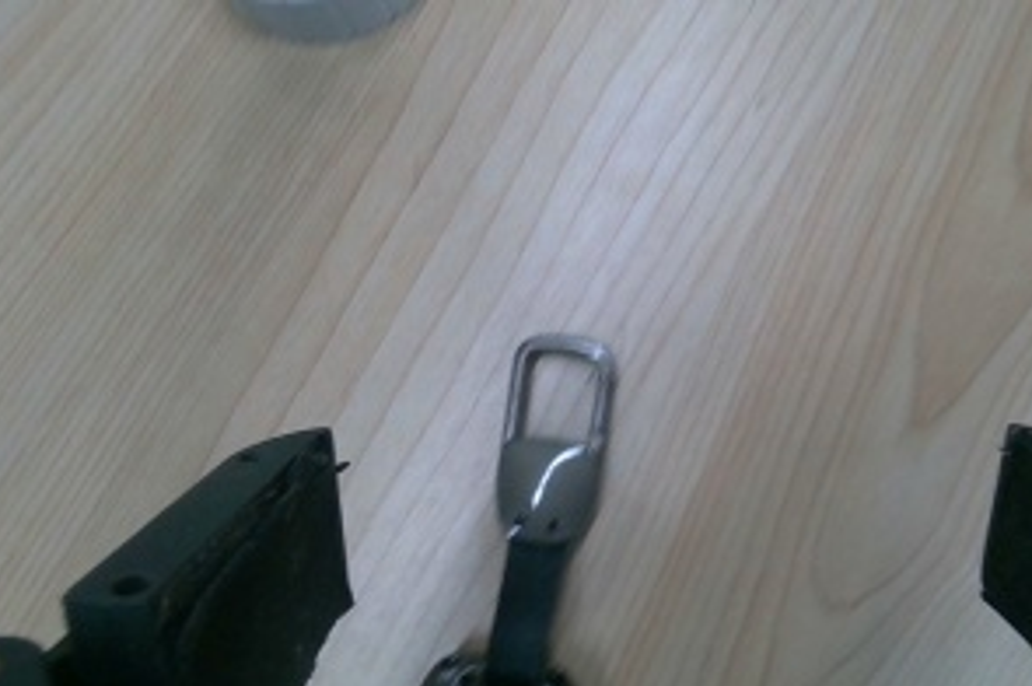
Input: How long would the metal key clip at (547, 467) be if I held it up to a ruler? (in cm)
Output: 4.2 cm
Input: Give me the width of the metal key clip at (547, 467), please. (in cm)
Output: 2.0 cm
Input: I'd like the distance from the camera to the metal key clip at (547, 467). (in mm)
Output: 152 mm
